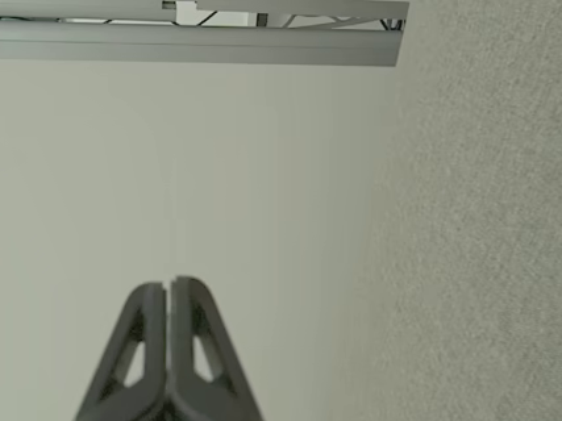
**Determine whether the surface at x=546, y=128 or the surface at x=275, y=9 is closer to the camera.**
the surface at x=546, y=128

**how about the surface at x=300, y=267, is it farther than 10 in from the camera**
yes

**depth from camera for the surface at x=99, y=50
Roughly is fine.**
25 in

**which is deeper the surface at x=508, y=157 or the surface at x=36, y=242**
the surface at x=36, y=242

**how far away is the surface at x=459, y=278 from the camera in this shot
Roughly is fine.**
12 in

